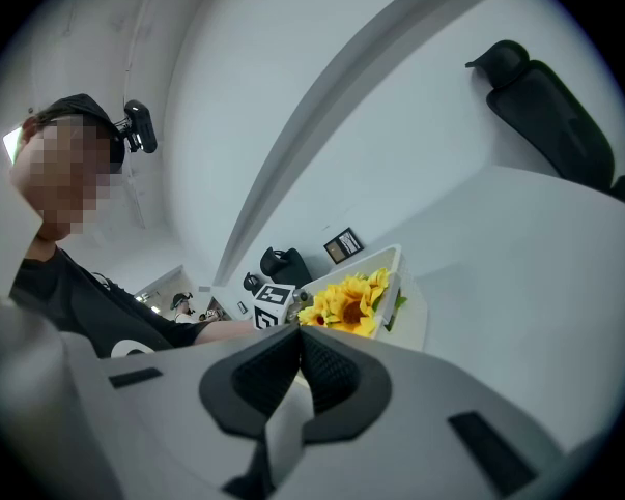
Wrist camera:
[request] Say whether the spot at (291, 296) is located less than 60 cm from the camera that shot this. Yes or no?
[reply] Yes
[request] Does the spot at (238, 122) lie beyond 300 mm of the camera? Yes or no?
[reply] Yes
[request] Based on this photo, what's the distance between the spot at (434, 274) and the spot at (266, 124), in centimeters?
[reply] 93.1
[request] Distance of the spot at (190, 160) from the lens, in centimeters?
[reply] 108.5
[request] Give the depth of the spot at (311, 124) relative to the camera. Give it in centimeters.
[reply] 69.1
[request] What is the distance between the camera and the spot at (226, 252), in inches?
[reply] 60.3
